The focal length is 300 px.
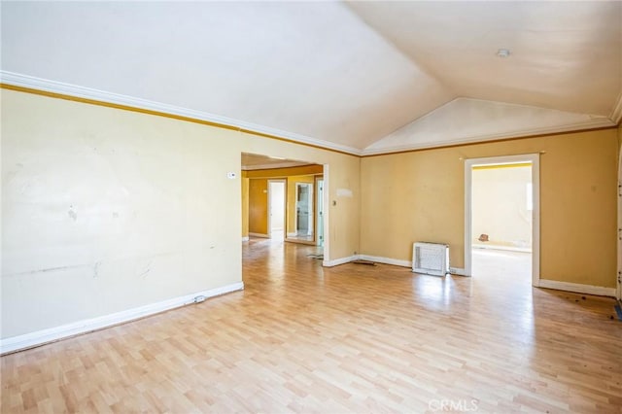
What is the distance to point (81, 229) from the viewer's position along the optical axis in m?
3.16

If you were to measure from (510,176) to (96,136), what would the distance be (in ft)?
34.1

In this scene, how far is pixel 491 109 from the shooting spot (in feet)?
17.3

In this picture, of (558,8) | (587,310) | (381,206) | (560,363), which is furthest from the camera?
(381,206)

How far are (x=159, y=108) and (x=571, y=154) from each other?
5.91 meters

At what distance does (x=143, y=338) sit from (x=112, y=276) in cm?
83

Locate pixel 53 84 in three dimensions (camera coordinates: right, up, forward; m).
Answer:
(-2.48, 1.19, 2.93)

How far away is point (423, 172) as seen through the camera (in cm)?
614

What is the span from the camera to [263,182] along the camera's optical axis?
11.1 m

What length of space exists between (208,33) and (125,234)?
7.71 ft

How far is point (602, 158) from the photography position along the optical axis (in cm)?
441

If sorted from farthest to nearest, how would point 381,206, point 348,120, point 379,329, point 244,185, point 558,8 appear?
point 244,185 → point 381,206 → point 348,120 → point 379,329 → point 558,8

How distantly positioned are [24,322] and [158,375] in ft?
5.23

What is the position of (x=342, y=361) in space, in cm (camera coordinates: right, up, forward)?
(27, -131, 258)

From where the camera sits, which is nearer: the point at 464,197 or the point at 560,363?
the point at 560,363

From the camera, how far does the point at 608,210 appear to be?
14.3ft

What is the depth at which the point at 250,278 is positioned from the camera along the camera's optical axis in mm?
5367

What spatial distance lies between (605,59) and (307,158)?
4.04 metres

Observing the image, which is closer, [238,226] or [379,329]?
[379,329]

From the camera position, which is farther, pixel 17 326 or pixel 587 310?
pixel 587 310

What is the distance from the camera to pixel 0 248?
272 cm

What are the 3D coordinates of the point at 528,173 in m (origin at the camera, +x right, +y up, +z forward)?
(6.47, 1.00, 9.02)

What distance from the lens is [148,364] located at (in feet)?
8.30
